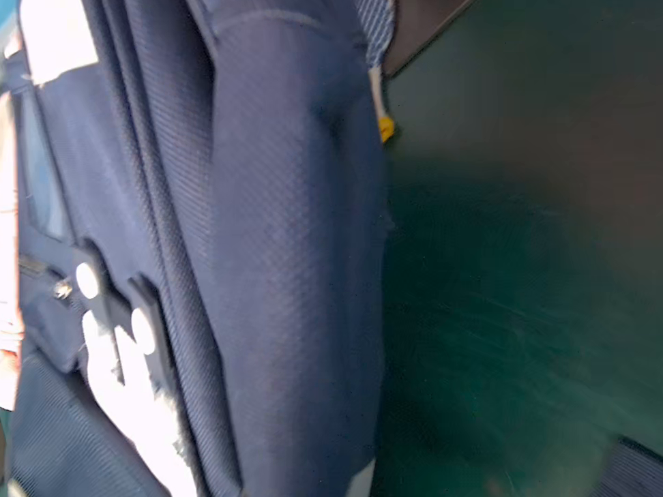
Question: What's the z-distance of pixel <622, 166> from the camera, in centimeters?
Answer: It's about 22.0cm away.

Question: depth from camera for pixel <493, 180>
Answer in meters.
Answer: It's 0.249m away.

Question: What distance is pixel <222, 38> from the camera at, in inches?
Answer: 3.4in from the camera.

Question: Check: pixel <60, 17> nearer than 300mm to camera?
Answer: Yes

